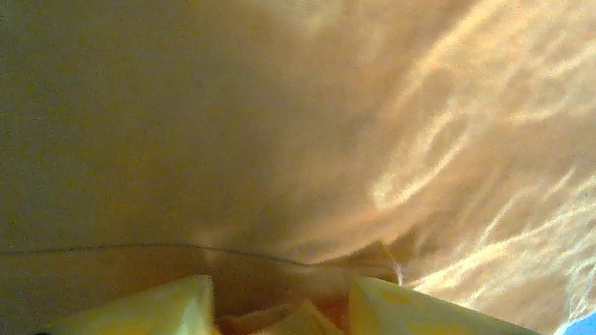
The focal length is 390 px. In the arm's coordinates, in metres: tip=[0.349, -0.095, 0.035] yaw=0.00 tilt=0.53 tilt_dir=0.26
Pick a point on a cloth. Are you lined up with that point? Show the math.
Cloth: pixel (286, 104)
Spot straight below the gripper: (263, 275)
Offset right in the picture ≈ 0.007 m
Offset up in the picture ≈ 0.044 m
Picture right, in the arm's axes = (cos(yaw), sin(yaw)) = (cos(0.00), sin(0.00)) = (1.000, 0.000)
Picture up, in the arm's axes = (-sin(yaw), cos(yaw)) = (0.000, 1.000)
Move = offset right × picture right + offset up × picture up = 0.007 × (1.000, 0.000) + 0.044 × (0.000, 1.000) = (0.007, 0.044) m
Target = tip + move = (0.349, -0.095) + (0.007, 0.044) = (0.356, -0.051) m
Distance to move = √(0.007² + 0.044²) = 0.045 m
Lined up (within 0.02 m)? 0.045 ≥ 0.02, so no
